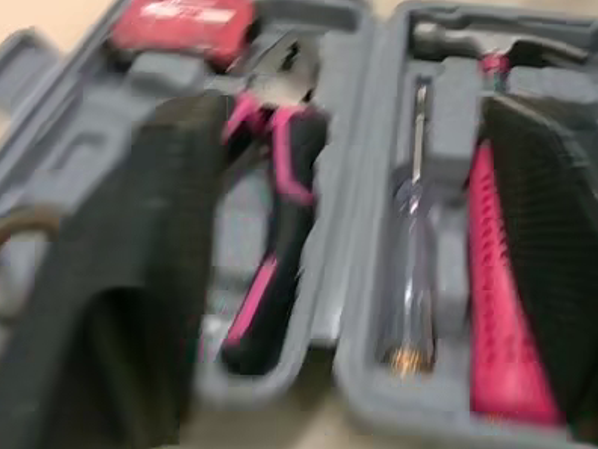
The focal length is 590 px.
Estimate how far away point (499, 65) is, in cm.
24.5
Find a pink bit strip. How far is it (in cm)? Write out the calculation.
Position in the image: (242, 322)
Endpoints: (231, 343), (273, 258)
Size in pixels = √((273 − 231)² + (343 − 258)²) = 95 px
True size ≈ 2.7 cm
Depth = focal length × true size / size in pixels = 590 × 2.7 / 95 = 16.8 cm
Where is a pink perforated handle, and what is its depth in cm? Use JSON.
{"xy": [508, 375], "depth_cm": 14.8}
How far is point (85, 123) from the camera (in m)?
0.242
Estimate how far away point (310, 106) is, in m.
0.220
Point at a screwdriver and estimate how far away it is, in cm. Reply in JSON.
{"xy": [409, 353], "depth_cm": 16.5}
